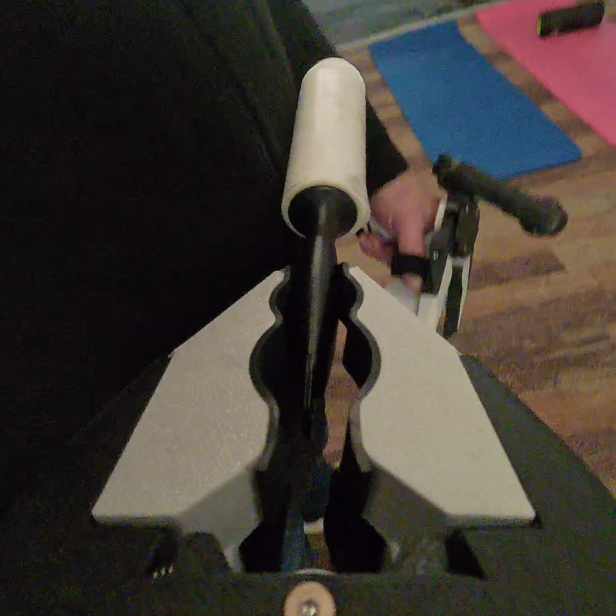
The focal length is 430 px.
Q: Camera distance of the point at x=563, y=383?
A: 1259 mm
Q: Camera distance of the point at x=443, y=15?
A: 3204 mm
Q: Camera distance of the point at x=428, y=532?
A: 64 mm
Q: Camera distance of the point at x=426, y=244?
A: 410 mm
Q: Camera distance of the point at x=586, y=424?
A: 1172 mm
Q: Camera distance of the point at x=146, y=426?
A: 77 mm
Q: what is distance of the point at x=5, y=380 to the camera
A: 142 mm
